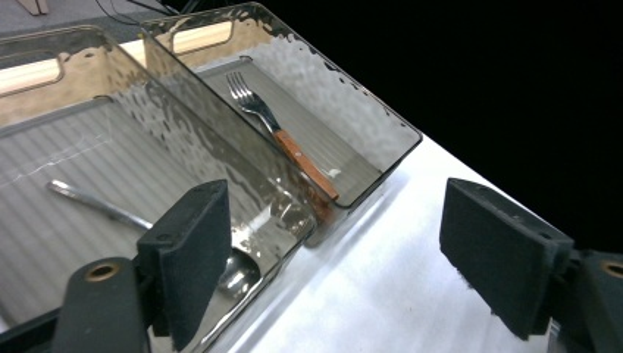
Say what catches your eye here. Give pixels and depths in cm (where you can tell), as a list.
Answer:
- fork (282, 138)
- spoon (109, 211): 25.6 cm

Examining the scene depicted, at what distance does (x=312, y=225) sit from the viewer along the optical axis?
22.1 cm

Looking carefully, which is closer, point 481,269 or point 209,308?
point 481,269

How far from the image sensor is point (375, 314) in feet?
0.92

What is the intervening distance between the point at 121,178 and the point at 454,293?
0.34 meters

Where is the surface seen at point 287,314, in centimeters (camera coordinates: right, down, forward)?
(-2.0, 11.1, 25.7)

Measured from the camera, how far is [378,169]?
0.39 meters

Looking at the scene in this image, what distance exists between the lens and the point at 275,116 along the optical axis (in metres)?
0.39

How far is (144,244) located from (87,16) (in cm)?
45.9

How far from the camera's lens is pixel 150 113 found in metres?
0.30

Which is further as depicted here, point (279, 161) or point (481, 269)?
point (279, 161)

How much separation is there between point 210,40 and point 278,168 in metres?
0.21

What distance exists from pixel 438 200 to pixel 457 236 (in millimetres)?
325

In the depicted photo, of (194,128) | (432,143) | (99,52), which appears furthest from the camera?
(432,143)

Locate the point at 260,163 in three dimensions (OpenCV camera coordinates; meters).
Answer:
(-0.044, -0.011, 0.279)

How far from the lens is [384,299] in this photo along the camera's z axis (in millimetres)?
293

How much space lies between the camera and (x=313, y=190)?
0.25 meters

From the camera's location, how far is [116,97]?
1.068 feet
